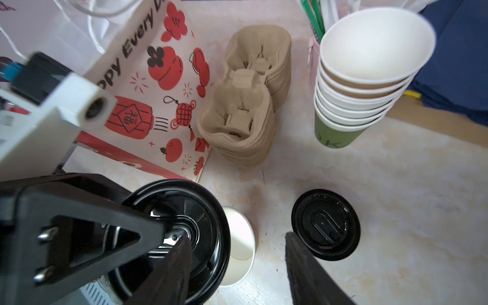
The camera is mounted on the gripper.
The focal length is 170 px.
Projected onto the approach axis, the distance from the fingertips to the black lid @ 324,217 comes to 5.2 inches.
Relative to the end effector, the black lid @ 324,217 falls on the right.
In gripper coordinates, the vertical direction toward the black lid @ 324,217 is down.
